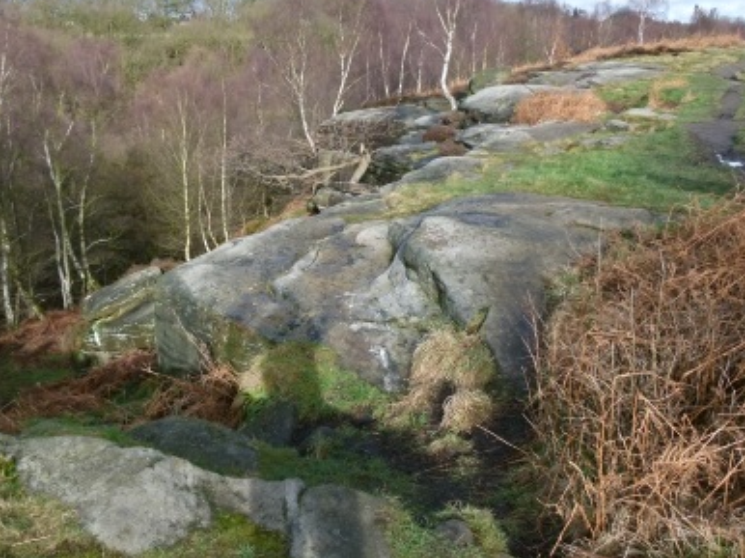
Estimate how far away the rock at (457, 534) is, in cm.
418.0
